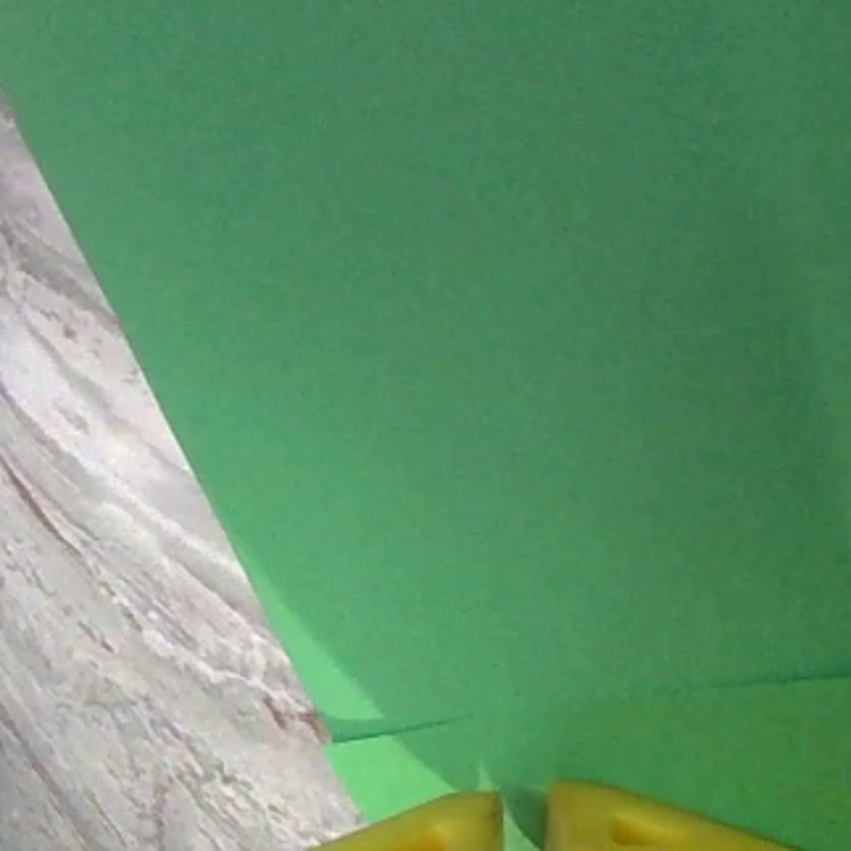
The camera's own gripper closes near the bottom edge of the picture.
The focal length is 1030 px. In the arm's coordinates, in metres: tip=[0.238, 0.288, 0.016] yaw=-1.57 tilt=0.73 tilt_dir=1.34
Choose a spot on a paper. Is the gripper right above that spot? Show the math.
Paper: at (733, 206)
Spot straight below the gripper: (549, 825)
Error right in the picture: about 0.019 m
Error up in the picture: about 0.056 m
Picture right, in the arm's axes = (cos(yaw), sin(yaw)) = (cos(-1.57), sin(-1.57)) = (0.001, -1.000)
Picture up, in the arm's axes = (-sin(yaw), cos(yaw)) = (1.000, 0.001)
Move = error right * picture right + error up * picture up = 0.019 * (0.001, -1.000) + 0.056 * (1.000, 0.001) = (0.056, -0.019) m
Goal = tip + move = (0.238, 0.288) + (0.056, -0.019) = (0.294, 0.269) m
Length of the move = sqrt(0.056^2 + (-0.019)^2) = 0.059 m
Lined up (within 0.02 m)? 0.059 >= 0.02, so no
